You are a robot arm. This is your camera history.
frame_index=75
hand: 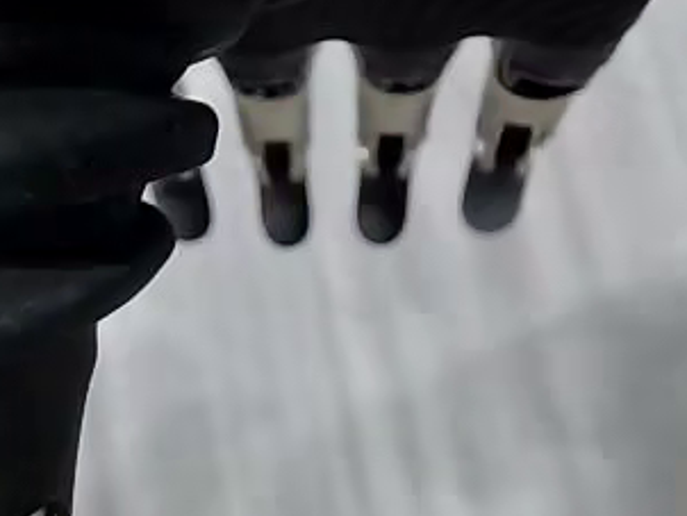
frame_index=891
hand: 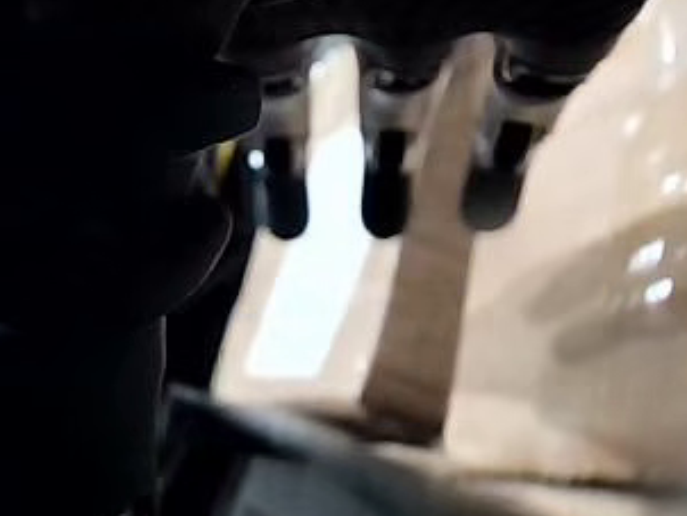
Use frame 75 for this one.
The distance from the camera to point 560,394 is 54 centimetres.
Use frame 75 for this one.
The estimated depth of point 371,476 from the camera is 57 centimetres.
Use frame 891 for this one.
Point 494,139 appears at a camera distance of 15 centimetres.
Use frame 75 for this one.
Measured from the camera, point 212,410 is 62 centimetres away.
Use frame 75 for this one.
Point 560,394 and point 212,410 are 30 centimetres apart.
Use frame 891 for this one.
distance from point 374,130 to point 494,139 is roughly 3 centimetres
